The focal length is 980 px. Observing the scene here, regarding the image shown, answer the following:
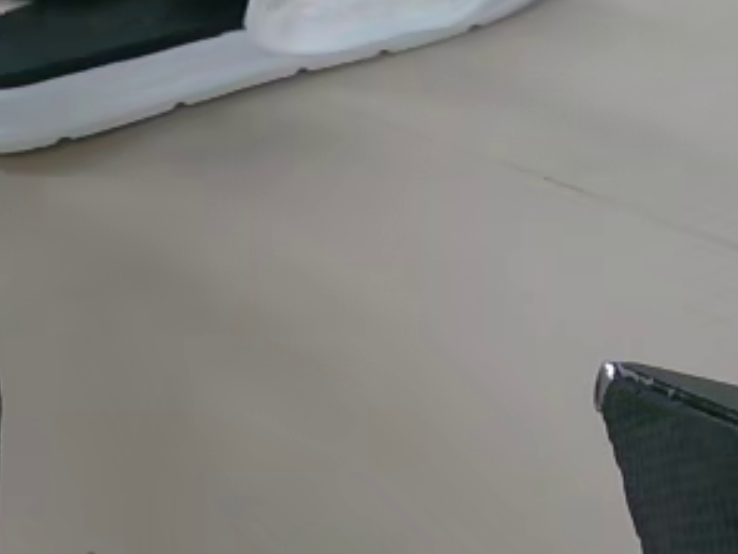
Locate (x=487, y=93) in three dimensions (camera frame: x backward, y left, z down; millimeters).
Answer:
(-342, -38, -61)

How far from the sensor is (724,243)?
27.2 centimetres

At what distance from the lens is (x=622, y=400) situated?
10.2 centimetres

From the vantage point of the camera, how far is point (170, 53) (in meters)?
0.34

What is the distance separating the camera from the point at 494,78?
349 mm

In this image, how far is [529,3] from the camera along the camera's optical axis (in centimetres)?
38.9

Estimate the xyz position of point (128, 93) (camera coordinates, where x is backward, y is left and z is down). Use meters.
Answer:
(-0.337, 0.084, -0.064)

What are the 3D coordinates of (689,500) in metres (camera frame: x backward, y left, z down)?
(-0.090, -0.027, 0.019)

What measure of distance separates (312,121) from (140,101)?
62mm

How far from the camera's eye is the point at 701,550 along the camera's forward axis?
8.7cm

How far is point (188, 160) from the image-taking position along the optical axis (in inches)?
12.59

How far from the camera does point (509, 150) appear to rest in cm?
31.4

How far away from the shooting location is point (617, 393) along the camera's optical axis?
10.3 cm
